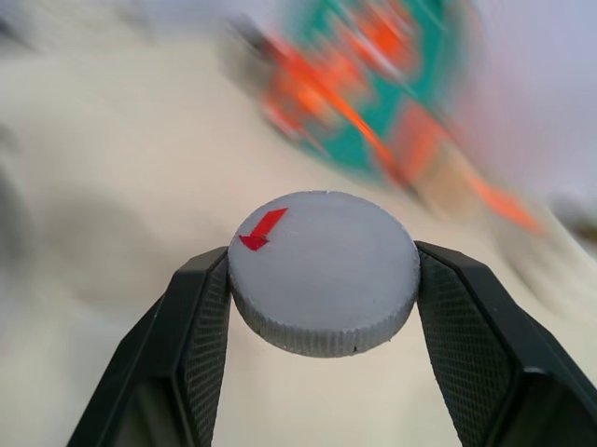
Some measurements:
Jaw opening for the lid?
4.7 centimeters

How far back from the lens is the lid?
8.9 centimeters

